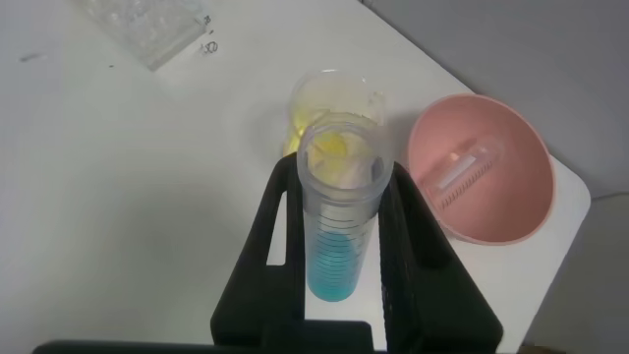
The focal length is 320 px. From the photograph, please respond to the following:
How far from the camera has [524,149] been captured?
12.87 inches

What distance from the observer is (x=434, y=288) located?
0.07 metres

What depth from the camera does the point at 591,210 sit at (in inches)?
16.81

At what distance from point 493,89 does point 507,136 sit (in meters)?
0.09

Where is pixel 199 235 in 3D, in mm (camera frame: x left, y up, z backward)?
(109, -53, -308)

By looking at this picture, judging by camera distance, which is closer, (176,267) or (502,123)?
(176,267)

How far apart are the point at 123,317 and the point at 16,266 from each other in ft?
0.34

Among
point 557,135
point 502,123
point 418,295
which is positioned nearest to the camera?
point 418,295

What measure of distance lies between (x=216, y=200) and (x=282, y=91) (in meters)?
0.14

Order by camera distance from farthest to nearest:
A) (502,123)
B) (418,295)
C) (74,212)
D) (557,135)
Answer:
(557,135) → (502,123) → (74,212) → (418,295)

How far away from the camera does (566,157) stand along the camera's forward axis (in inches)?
15.48

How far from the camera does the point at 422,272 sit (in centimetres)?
7.7

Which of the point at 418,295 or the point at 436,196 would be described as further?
the point at 436,196

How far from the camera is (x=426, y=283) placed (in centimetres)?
7.5

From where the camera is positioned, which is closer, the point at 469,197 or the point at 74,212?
the point at 74,212

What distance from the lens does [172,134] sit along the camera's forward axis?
334 millimetres

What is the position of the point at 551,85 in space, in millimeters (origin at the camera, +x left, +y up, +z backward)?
(-259, 103, -341)

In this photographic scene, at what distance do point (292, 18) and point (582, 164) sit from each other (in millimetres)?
402

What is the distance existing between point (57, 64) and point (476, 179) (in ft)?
1.55

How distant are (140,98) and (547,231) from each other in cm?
48.6

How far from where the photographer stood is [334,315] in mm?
307

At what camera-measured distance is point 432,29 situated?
0.39m

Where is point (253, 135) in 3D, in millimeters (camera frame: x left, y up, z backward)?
(64, 49, -348)
